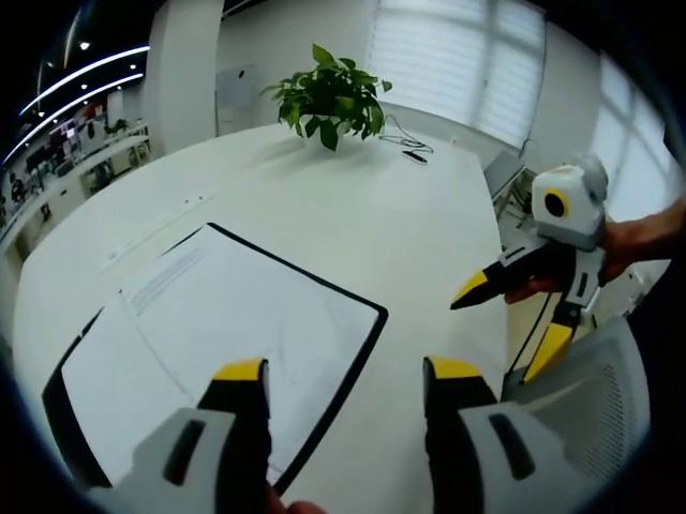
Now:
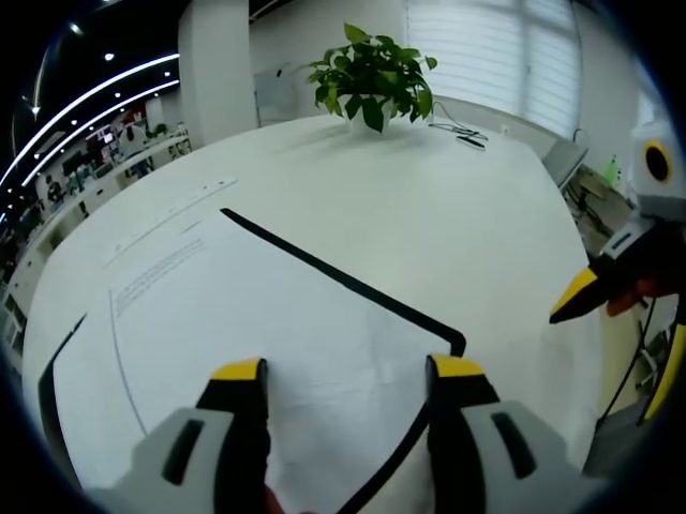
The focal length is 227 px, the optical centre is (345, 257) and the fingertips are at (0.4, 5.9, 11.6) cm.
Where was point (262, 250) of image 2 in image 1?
[253, 258]
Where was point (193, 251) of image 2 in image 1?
[194, 260]
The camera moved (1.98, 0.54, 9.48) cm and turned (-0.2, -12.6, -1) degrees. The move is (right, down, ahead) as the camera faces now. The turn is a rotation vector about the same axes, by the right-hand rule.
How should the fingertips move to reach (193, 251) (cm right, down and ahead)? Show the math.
In image 1: (194, 260)
Lens distortion: significant, but it mostly cancels in the depth
Corrected for the turn = (194, 260) rotated by (0.2, 12.6, 1) degrees = (258, 257)
Parallax in x = 258 − 193 = 65 px
Pixels from centre = 258 − 345 = -87 px
Depth = (focal length × move right − pixels from centre × move ahead) / parallax = (227 × 1.98 − (-87) × 9.48) / 65 = (449.46 − (-824.76)) / 65 = 1274.22 / 65 = 19.6 cm
Right of the camera ≈ -15.8 cm
Down from the camera ≈ -0.6 cm
From the fingertips = (right, down, depth) − fingertips = (-15.8, -0.6, 19.6) − (0.4, 5.9, 11.6) = (-16.2, -6.5, 8.0) cm
Between the fingers? no
